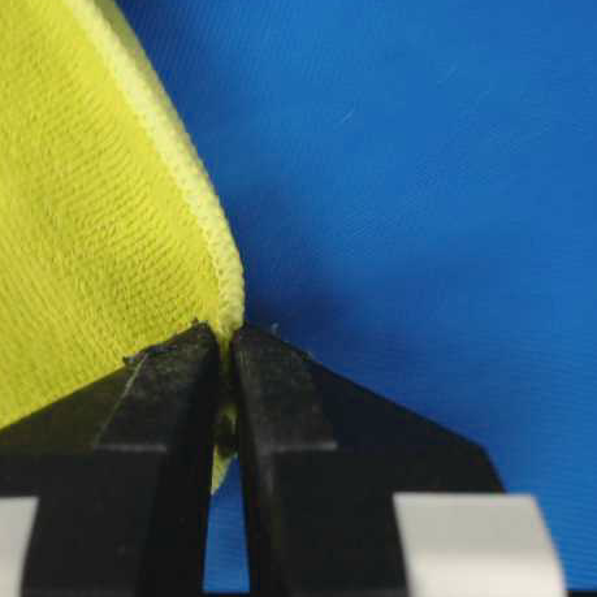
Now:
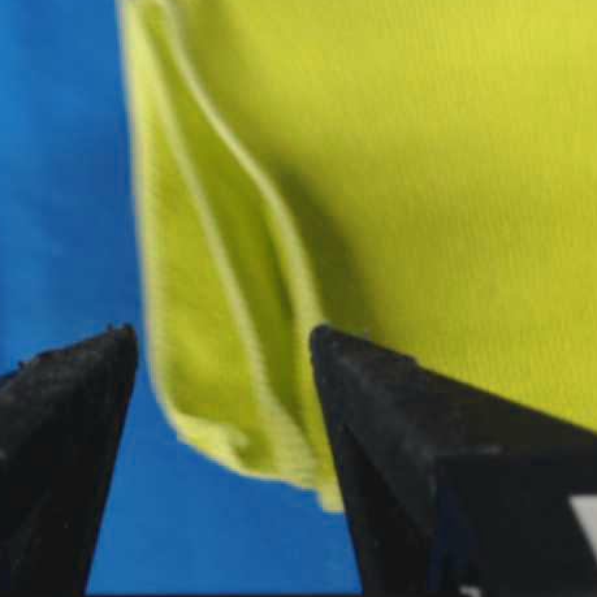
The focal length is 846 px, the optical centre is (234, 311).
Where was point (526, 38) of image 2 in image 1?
out of view
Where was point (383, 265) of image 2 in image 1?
out of view
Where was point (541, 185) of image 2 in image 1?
out of view
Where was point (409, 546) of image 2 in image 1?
on the gripper
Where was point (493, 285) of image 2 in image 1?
out of view
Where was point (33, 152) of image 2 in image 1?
out of view
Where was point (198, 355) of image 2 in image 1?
out of view
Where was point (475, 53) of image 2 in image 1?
out of view
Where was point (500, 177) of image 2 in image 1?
out of view
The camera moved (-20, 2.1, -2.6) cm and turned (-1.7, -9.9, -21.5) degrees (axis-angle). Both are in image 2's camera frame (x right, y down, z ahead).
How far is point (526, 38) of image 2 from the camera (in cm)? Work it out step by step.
Match in image 1: out of view, so can't triangulate
Depth by eye ≈ 23.4 cm
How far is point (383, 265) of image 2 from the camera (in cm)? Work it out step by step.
Match in image 1: out of view, so can't triangulate
Depth by eye ≈ 23.1 cm
